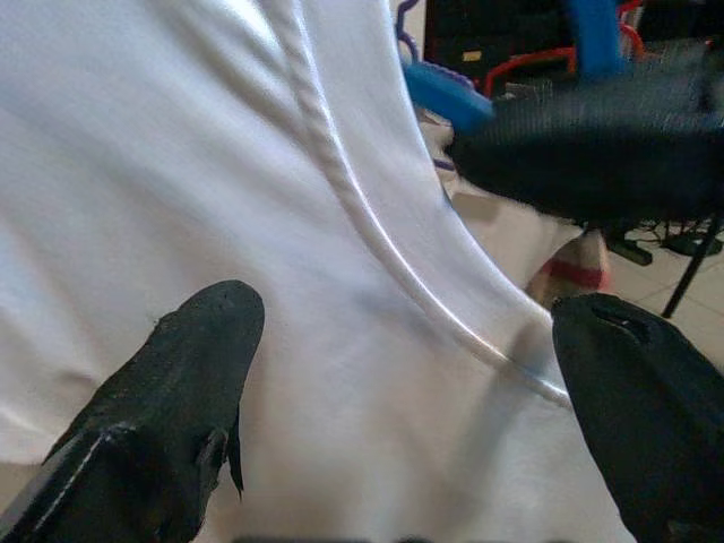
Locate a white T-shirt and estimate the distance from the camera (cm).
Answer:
x=227, y=170, 11.8cm
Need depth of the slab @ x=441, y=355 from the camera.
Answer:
I can't find the slab in this picture.
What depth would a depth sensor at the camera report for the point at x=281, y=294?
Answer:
12.4cm
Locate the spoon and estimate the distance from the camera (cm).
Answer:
The camera can't see the spoon from here.
